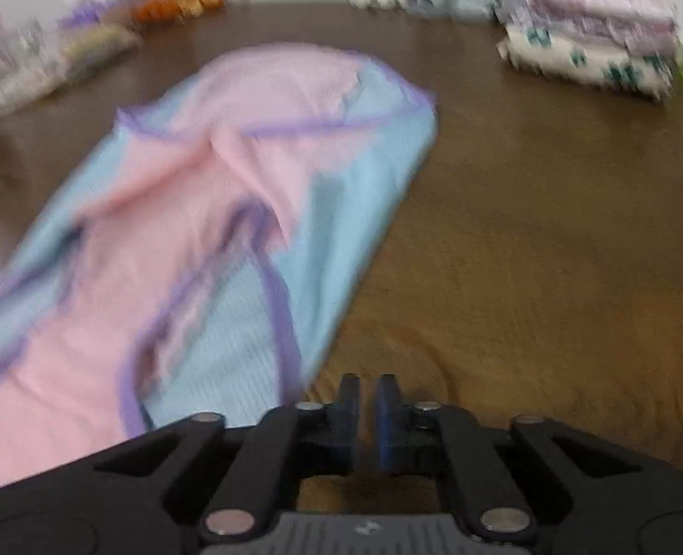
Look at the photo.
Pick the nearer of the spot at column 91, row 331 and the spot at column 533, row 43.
the spot at column 91, row 331

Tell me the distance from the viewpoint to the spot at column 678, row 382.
0.167 m

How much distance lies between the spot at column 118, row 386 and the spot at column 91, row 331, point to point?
0.047 m

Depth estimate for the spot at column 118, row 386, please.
0.202 m

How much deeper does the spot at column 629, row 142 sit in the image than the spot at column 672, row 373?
0.127 m

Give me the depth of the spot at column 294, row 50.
0.490 m

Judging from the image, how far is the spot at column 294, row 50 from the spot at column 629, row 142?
0.367 m

